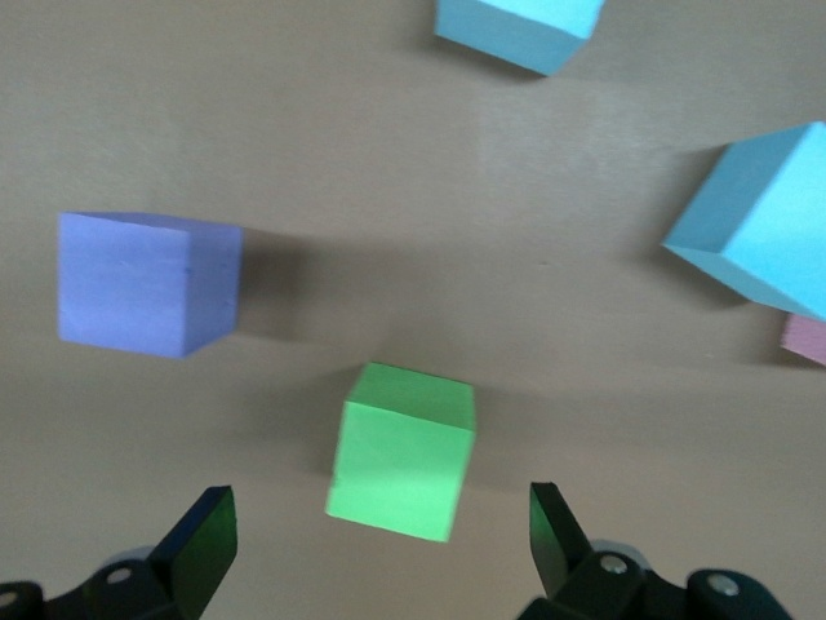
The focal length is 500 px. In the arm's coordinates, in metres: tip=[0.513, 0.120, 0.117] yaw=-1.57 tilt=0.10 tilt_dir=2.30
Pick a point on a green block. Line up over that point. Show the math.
Green block: at (400, 450)
Going straight down, the gripper lands at: (399, 428)
Gap right in the picture: about 0.000 m
Gap up in the picture: about -0.010 m
Picture right, in the arm's axes = (cos(yaw), sin(yaw)) = (cos(-1.57), sin(-1.57)) = (0.001, -1.000)
Picture up, in the arm's axes = (-sin(yaw), cos(yaw)) = (1.000, 0.001)
Move = gap right * picture right + gap up * picture up = 0.000 * (0.001, -1.000) + (-0.010) * (1.000, 0.001) = (-0.010, 0.000) m
Goal = tip + move = (0.513, 0.120) + (-0.010, 0.000) = (0.503, 0.120) m
Distance to move = sqrt((-0.010)^2 + 0.000^2) = 0.010 m
Lined up to begin with (within 0.02 m)? 0.010 < 0.02, so yes
